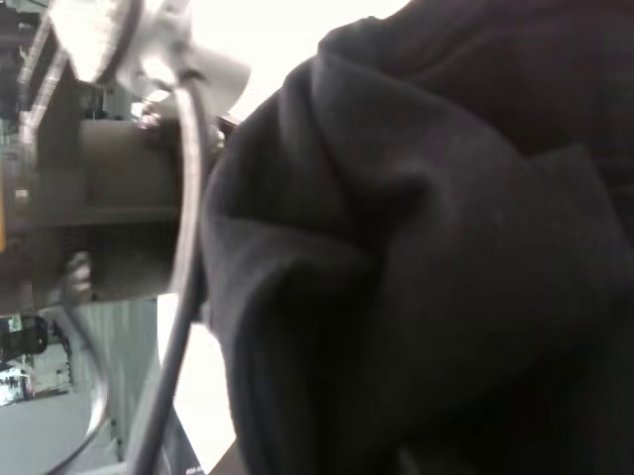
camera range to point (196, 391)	24.3 inches
